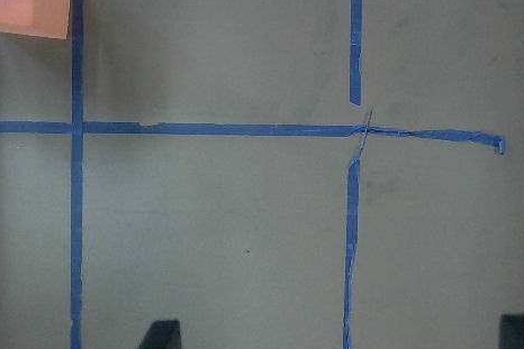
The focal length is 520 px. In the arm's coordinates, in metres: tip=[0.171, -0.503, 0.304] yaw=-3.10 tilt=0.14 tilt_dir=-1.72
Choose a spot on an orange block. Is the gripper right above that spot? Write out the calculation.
Orange block: at (27, 2)
Going straight down, the gripper lands at: (304, 212)
Gap right in the picture ~ -0.209 m
Gap up in the picture ~ 0.173 m
Picture right, in the arm's axes = (cos(yaw), sin(yaw)) = (cos(-3.10), sin(-3.10)) = (-0.999, -0.042)
Picture up, in the arm's axes = (-sin(yaw), cos(yaw)) = (0.042, -0.999)
Move = gap right * picture right + gap up * picture up = -0.209 * (-0.999, -0.042) + 0.173 * (0.042, -0.999) = (0.216, -0.164) m
Target = tip + move = (0.171, -0.503) + (0.216, -0.164) = (0.387, -0.667) m
Length of the move = sqrt(0.216**2 + (-0.164)**2) = 0.271 m
Lined up (within 0.02 m)? 0.271 >= 0.02, so no
